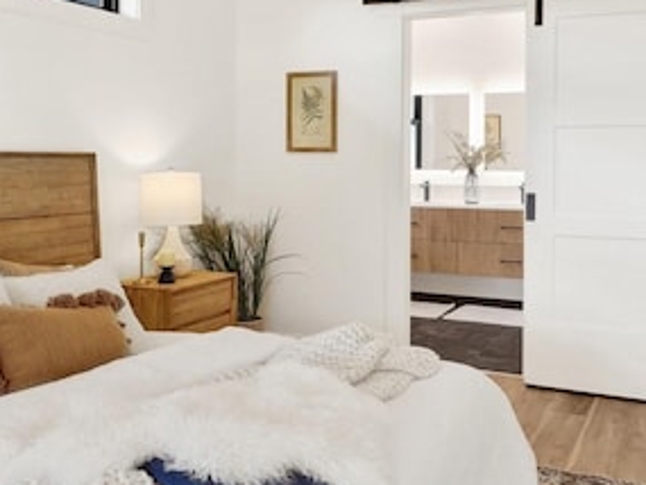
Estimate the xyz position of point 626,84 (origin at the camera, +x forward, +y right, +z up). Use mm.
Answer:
(3957, 1600, 827)

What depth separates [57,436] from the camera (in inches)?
63.4

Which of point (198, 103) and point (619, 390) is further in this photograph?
point (198, 103)

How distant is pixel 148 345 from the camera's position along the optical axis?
121 inches

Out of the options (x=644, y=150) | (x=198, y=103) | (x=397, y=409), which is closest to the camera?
(x=397, y=409)

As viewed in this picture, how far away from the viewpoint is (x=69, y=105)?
3847 millimetres

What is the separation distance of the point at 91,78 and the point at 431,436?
2.76 m

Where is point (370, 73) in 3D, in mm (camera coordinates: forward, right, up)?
(4736, 302, 1025)

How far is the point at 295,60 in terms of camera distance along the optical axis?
497 cm

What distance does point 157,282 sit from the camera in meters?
4.05

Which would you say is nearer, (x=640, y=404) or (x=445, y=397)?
(x=445, y=397)

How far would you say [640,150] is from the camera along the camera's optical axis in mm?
3941

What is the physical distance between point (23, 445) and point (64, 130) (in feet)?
7.97

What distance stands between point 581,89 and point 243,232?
2255 millimetres

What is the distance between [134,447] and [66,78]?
2677 millimetres

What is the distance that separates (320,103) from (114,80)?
1.31 metres

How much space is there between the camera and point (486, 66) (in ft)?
22.7

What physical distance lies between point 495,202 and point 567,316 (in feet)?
9.45

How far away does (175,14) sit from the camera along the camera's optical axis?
460 centimetres

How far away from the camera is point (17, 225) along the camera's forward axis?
3.53m

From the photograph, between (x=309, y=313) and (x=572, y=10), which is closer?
(x=572, y=10)

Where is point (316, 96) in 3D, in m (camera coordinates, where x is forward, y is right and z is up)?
(4.90, -0.03, 0.91)

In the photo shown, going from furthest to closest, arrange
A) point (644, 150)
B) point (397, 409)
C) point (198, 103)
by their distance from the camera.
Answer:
1. point (198, 103)
2. point (644, 150)
3. point (397, 409)
